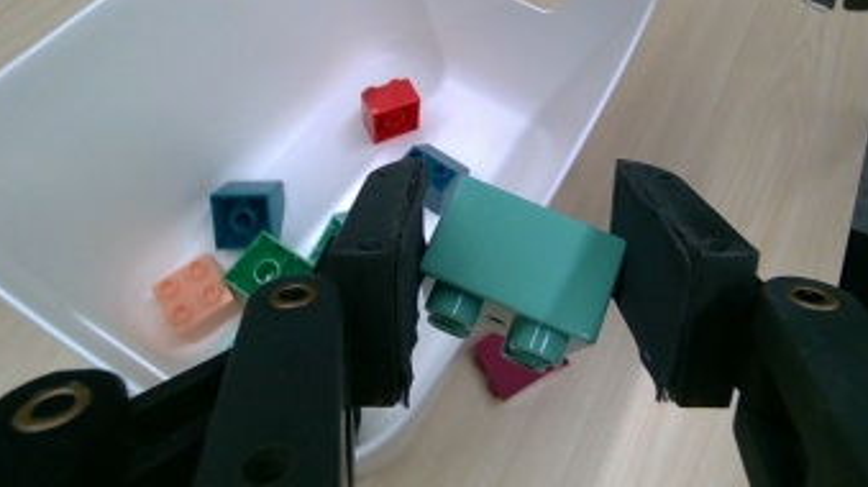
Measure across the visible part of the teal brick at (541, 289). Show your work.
Physical size ≈ 2.9 cm
Endpoints: (431, 245), (602, 314)
Size in pixels = √((602 - 431)² + (314 - 245)²) = 184 px
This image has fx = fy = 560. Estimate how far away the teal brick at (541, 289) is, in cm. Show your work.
Distance = focal length · physical size / size in pixels = 560 · 2.9 / 184 = 8.8 cm
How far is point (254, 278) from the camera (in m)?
0.280
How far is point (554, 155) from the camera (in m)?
0.352
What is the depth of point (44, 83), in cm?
20.1
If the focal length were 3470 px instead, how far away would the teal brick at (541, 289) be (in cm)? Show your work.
Distance = focal length · physical size / size in pixels = 3470 · 2.9 / 184 = 54.7 cm
